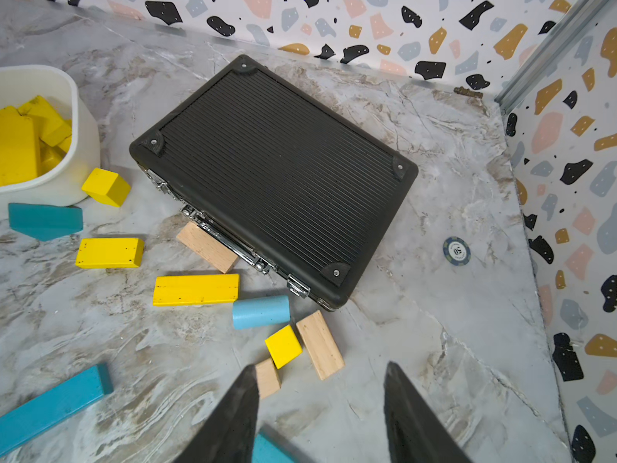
How much distance separates the camera from the black case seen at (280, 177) (m)?

0.305 m.

Which is more near to the fingers, the short yellow bar seen at (102, 253) or the yellow cube seen at (282, 344)?

The yellow cube.

gripper has to go left to reach the black case?

Yes.

Fingertips to the chunky yellow block seen at (187, 290): how far (m)?

0.249 m.

vertical distance from gripper axis to the black case (gripper frame) (m)?

0.003 m up.

